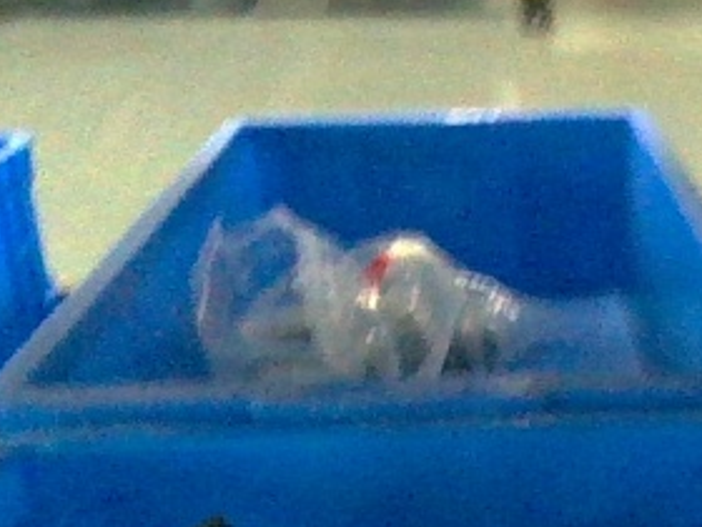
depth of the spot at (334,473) approx. 40.5 cm
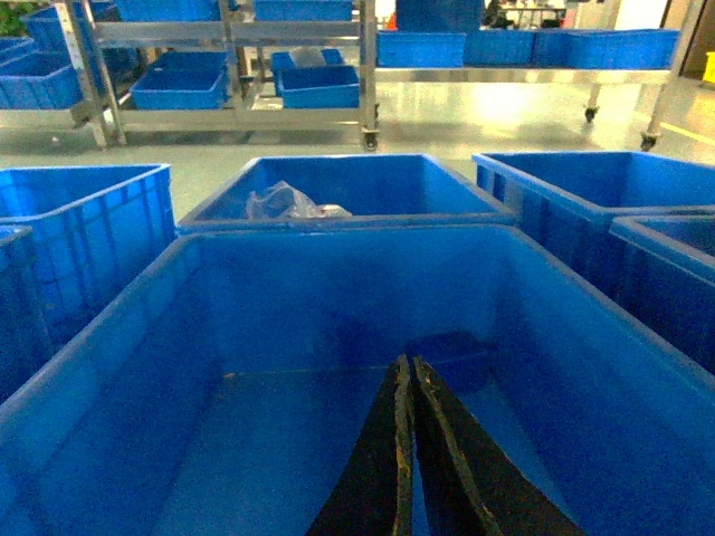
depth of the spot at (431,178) approx. 79.5 cm
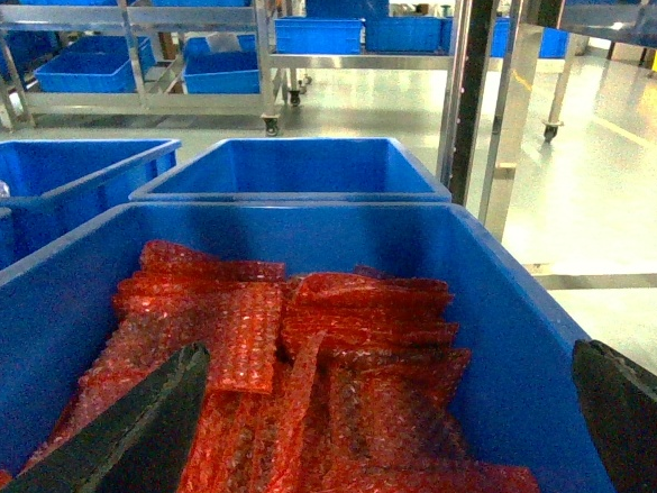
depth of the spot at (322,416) approx. 32.3 cm
